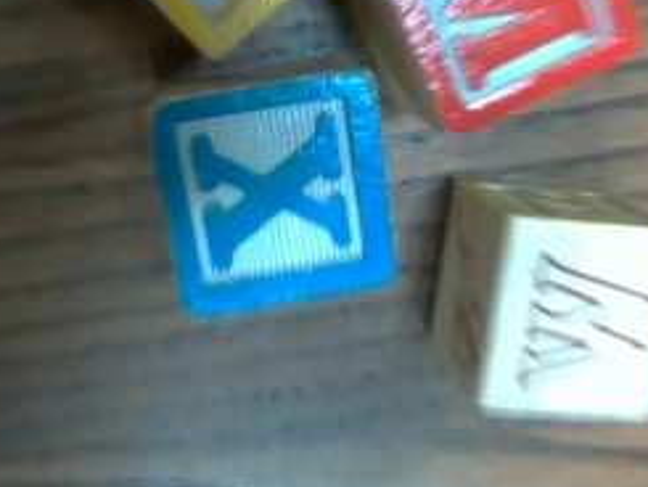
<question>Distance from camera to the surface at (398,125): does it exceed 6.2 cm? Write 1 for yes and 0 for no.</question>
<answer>1</answer>
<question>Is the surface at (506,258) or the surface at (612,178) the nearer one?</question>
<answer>Of the two, the surface at (506,258) and the surface at (612,178), the one nearest the camera is the surface at (506,258).</answer>
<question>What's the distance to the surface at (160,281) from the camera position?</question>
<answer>The depth of the surface at (160,281) is 14.5 cm.</answer>
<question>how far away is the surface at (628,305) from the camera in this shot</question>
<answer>The distance from the camera to the surface at (628,305) is 12.5 cm.</answer>
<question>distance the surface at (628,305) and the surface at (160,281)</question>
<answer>The straight-line distance between the surface at (628,305) and the surface at (160,281) is 7.5 cm.</answer>
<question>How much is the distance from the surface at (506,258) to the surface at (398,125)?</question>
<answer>Taking depth into account, the surface at (506,258) and the surface at (398,125) are 3.4 cm apart.</answer>
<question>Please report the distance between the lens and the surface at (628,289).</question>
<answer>The photo places the surface at (628,289) at a depth of 12.4 cm.</answer>
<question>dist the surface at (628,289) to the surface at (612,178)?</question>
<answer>The vector from the surface at (628,289) to the surface at (612,178) has a length of 3.3 cm.</answer>
